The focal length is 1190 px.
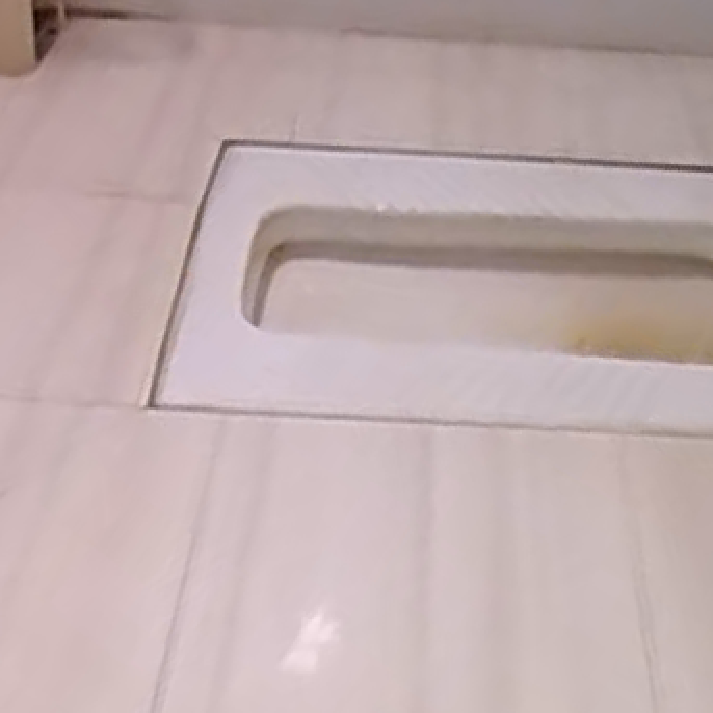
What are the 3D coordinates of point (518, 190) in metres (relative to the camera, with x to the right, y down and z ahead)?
(0.171, -0.176, 1.238)

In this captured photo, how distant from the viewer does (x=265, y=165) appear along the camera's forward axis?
1.24 meters

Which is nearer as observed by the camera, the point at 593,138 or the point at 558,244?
the point at 558,244

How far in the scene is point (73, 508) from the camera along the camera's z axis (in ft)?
2.91

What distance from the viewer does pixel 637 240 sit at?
3.954 feet

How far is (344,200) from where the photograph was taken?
3.905ft

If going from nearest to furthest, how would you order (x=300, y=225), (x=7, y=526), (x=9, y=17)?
(x=7, y=526) → (x=300, y=225) → (x=9, y=17)

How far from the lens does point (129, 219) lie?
3.846 ft

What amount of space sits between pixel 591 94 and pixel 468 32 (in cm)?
16.3

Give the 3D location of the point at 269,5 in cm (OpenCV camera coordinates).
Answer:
(-10.5, -42.5, 143.7)

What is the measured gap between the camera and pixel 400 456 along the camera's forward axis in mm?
909

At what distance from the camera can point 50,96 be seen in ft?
4.25

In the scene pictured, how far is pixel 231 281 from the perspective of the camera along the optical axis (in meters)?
1.12

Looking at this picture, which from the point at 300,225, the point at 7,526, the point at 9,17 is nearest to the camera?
the point at 7,526

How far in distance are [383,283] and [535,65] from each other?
346 millimetres

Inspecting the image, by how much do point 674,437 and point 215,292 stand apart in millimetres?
434

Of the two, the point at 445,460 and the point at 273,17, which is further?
the point at 273,17

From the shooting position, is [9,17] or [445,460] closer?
[445,460]

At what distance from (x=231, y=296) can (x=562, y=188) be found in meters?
0.38

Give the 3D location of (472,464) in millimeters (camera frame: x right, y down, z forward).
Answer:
(90, 83, 918)

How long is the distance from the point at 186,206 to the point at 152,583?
1.474 ft

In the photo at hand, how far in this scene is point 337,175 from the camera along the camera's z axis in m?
1.23

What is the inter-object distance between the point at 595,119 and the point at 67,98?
1.925 ft
